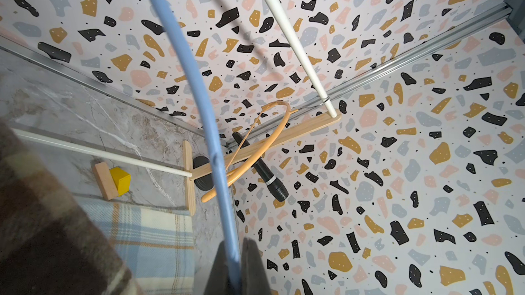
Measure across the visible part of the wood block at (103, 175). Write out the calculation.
Physical size ≈ 7.3 cm
Opposite edges: (98, 163), (112, 198)
Size in pixels = √((112 − 98)² + (198 − 163)²) = 38 px
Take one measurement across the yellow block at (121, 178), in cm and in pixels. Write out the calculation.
Physical size ≈ 5.5 cm
Opposite edges: (117, 167), (127, 191)
Size in pixels = √((127 − 117)² + (191 − 167)²) = 26 px
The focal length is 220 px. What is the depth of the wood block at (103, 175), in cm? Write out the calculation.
Distance = focal length × physical size ÷ size in pixels = 220 × 7.3 ÷ 38 = 42.3 cm
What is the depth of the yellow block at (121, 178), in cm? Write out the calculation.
Distance = focal length × physical size ÷ size in pixels = 220 × 5.5 ÷ 26 = 46.5 cm
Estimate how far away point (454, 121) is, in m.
0.61
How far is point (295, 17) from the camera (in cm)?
50.0
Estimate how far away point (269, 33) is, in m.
0.53
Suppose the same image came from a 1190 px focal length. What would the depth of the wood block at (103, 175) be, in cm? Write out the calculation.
Distance = focal length × physical size ÷ size in pixels = 1190 × 7.3 ÷ 38 = 228.6 cm
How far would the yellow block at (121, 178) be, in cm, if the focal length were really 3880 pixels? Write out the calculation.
Distance = focal length × physical size ÷ size in pixels = 3880 × 5.5 ÷ 26 = 820.8 cm
